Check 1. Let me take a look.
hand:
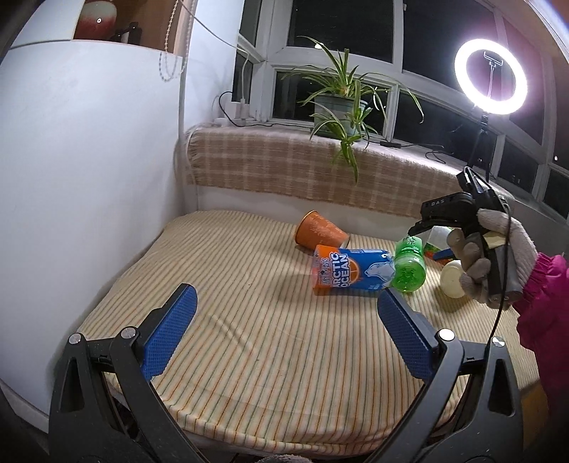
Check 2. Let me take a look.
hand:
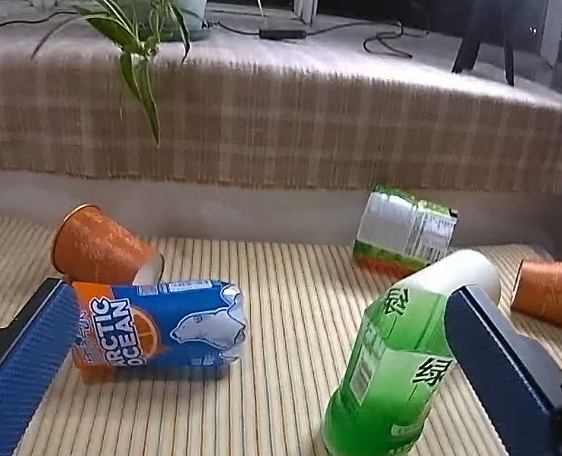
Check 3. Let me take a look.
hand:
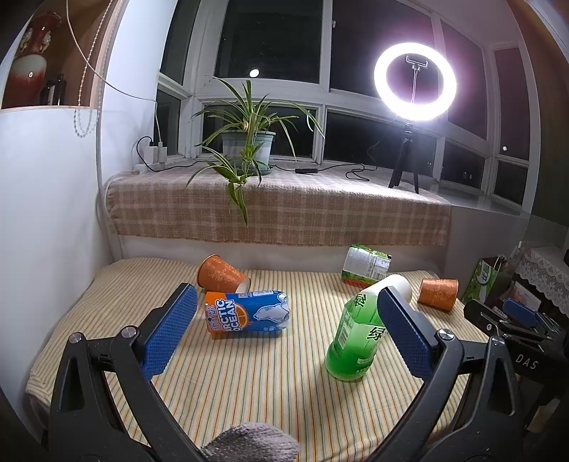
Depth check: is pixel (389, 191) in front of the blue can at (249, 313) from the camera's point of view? No
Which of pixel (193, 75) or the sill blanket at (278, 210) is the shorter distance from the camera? The sill blanket at (278, 210)
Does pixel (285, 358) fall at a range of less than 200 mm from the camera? No
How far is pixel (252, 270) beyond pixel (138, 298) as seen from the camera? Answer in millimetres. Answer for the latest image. 149 mm
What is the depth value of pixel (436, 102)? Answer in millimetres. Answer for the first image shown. 890 mm
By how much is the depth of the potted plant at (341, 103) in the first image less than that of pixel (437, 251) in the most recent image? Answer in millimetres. 77 mm
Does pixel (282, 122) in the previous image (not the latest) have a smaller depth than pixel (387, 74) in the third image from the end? Yes
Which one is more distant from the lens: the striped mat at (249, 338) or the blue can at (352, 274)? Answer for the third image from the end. The blue can
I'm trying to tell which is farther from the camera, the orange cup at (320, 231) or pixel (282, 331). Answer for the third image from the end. The orange cup at (320, 231)
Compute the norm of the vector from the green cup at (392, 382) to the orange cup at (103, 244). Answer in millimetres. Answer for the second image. 250 mm
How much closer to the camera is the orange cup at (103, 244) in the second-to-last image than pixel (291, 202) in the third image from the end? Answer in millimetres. 143 mm
